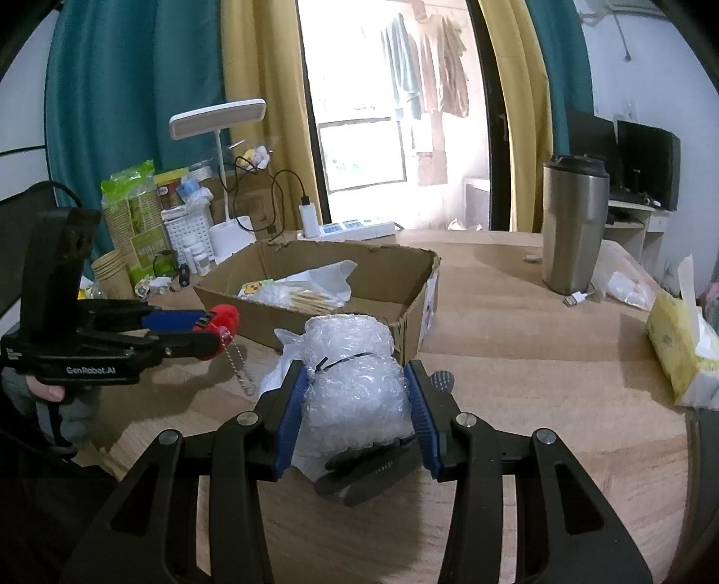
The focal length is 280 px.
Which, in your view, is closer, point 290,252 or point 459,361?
point 459,361

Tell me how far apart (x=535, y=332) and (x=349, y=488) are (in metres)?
0.223

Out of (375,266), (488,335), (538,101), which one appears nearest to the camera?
(488,335)

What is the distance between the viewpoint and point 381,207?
2476 millimetres

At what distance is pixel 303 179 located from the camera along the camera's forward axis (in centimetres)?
65.4

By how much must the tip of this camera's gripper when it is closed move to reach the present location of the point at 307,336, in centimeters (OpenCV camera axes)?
(-2.4, -1.6, 0.3)

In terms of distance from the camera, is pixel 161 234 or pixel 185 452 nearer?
pixel 185 452

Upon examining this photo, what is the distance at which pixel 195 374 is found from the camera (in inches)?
10.04

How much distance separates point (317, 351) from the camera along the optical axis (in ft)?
0.397

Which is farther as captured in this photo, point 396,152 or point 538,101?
point 396,152

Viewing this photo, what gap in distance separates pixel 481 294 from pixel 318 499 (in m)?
0.277

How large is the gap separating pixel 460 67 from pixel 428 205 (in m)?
1.456

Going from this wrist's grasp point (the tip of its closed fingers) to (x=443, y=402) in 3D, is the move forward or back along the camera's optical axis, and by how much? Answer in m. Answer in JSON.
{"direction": "back", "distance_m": 0.042}

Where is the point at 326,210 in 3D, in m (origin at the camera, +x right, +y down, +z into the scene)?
(-0.096, -0.276, 0.882)

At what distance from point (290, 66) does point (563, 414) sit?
31.71 inches

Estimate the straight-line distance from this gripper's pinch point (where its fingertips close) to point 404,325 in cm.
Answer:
6.6

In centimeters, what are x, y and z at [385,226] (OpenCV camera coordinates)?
(5.9, -13.0, 52.3)

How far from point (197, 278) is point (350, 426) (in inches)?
19.61

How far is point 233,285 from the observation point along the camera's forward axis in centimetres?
35.5

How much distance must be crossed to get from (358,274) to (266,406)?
0.246 m

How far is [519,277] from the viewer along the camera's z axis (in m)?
0.327

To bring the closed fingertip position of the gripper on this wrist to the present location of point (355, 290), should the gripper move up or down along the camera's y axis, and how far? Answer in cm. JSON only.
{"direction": "up", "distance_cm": 4.0}

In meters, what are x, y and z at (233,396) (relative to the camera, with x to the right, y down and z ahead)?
(-0.112, 0.095, 0.226)

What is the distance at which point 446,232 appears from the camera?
512 mm

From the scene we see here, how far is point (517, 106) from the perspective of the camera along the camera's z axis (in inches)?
25.37

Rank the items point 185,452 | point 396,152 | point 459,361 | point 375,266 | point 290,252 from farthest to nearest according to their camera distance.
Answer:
point 396,152 → point 290,252 → point 375,266 → point 459,361 → point 185,452

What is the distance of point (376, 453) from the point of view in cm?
14.5
